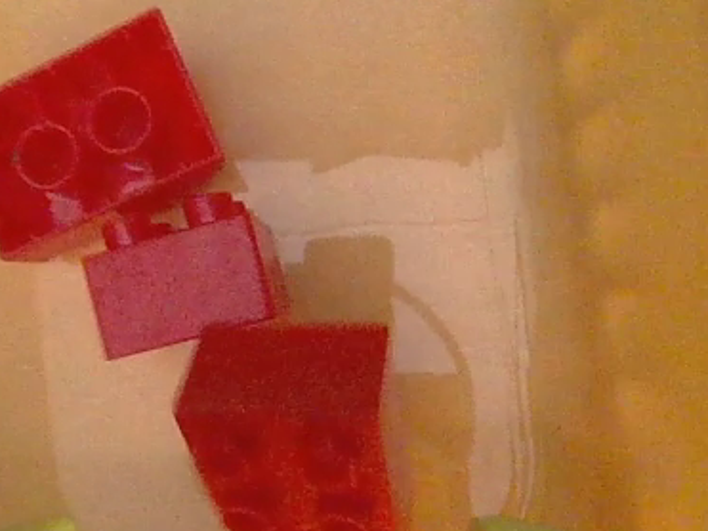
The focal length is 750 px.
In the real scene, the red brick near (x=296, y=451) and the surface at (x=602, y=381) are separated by 7.0 centimetres, point to point.
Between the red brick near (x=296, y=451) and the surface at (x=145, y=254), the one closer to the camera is the red brick near (x=296, y=451).
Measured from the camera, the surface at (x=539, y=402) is 16.2 centimetres away.
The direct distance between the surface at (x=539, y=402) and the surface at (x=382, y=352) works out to 6.2 centimetres.
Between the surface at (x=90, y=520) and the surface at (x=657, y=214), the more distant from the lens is the surface at (x=90, y=520).
